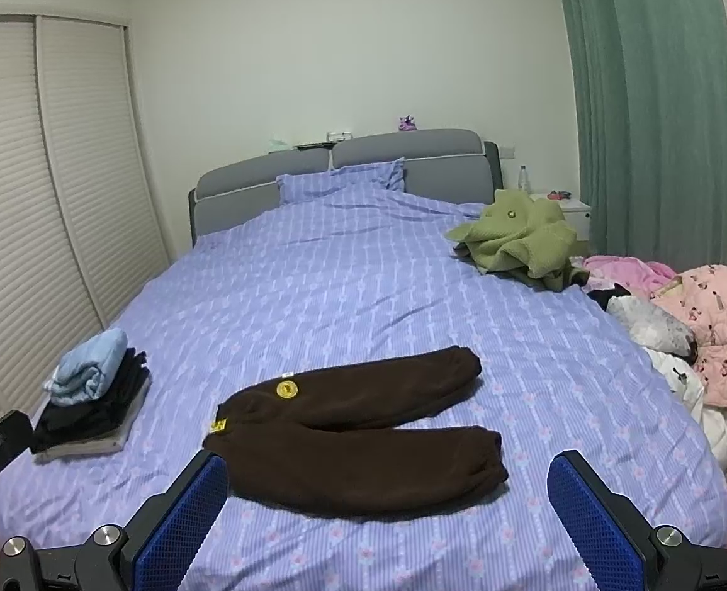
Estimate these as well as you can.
**Question:** Between the surface at (608, 404) and the surface at (475, 472), which is nearer the lens?
**Answer:** The surface at (475, 472).

**Question:** Between the surface at (167, 455) and the surface at (428, 150), which is nearer the lens?
**Answer:** The surface at (167, 455).

**Question:** what depth is the surface at (440, 162) at
(Unit: m) No need to be exact.
**Answer:** 2.1 m.

**Question:** How far does the camera sit from the surface at (541, 94) in m? No need to be exact.
**Answer:** 2.0 m.

**Question:** How far from the camera would you say the surface at (597, 184) is in m? No need to be exact.
**Answer:** 1.8 m.

**Question:** What's the as-the-crow-flies distance from the surface at (167, 455) to the surface at (440, 162) in m? No need to be exact.
**Answer:** 1.9 m.

